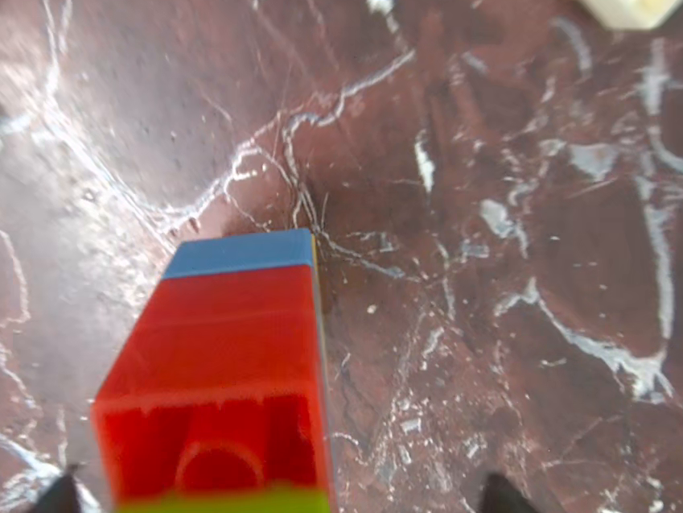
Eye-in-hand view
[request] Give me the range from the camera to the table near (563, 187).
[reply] Looks like 174 millimeters.
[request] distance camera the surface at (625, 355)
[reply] I'd say 196 millimeters.
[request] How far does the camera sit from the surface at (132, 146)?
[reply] 159 millimeters from the camera.
